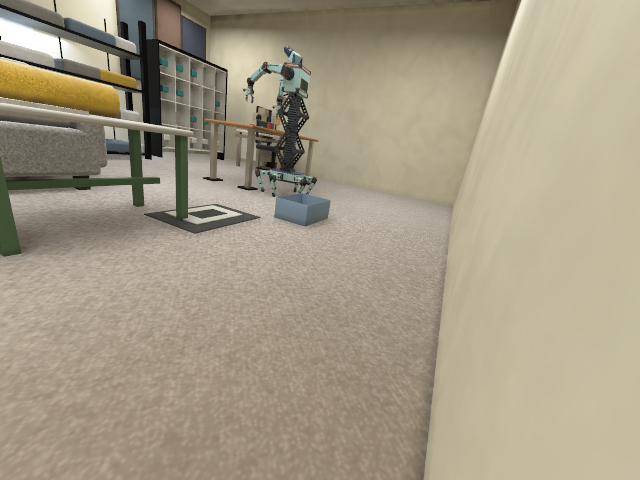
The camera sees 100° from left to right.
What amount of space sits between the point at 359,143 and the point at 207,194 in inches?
141.03

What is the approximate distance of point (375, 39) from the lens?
15.910ft

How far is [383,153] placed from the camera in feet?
17.16

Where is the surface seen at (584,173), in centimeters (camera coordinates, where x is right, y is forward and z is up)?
(27.5, 28.0, 6.9)

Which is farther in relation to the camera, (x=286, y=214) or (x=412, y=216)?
(x=412, y=216)

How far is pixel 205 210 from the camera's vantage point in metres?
2.10

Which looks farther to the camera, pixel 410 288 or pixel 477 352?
pixel 410 288

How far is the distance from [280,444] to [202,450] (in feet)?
0.53

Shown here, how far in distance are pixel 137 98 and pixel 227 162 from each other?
2.02 m

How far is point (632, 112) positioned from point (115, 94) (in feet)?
6.91

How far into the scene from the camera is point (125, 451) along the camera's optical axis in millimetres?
537

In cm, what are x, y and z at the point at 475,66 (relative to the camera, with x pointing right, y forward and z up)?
(249.1, 430.8, 278.0)

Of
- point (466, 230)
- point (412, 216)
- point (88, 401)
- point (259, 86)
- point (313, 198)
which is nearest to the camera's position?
point (88, 401)

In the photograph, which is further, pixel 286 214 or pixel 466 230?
pixel 286 214

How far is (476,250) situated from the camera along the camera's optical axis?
0.81 meters

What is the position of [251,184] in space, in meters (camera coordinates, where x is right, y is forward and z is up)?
(-0.959, 3.765, 0.777)

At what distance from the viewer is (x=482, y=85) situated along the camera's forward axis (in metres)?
4.32

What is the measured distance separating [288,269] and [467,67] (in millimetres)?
4884

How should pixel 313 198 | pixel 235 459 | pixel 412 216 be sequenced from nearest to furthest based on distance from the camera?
pixel 235 459
pixel 313 198
pixel 412 216

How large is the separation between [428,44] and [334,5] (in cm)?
189.3

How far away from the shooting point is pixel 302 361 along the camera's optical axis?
32.75 inches

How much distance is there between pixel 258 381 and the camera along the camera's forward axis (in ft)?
2.42

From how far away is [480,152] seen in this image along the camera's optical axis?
197.8 centimetres
